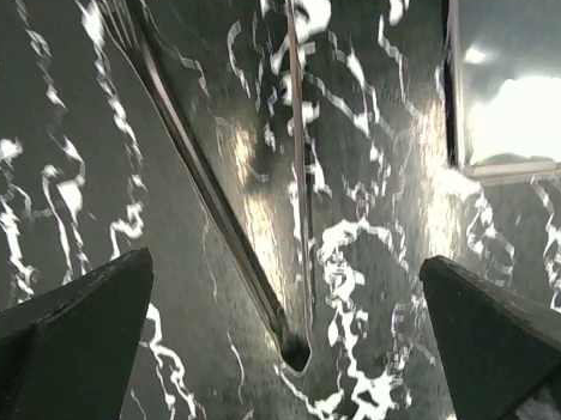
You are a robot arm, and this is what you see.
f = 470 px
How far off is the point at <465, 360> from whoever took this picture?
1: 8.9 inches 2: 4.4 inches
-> 2
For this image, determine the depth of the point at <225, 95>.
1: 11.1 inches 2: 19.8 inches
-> 1
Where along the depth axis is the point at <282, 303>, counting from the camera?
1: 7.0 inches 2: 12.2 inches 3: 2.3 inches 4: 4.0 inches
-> 2
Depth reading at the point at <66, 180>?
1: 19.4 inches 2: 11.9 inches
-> 2
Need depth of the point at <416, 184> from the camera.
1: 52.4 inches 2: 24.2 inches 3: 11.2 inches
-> 3
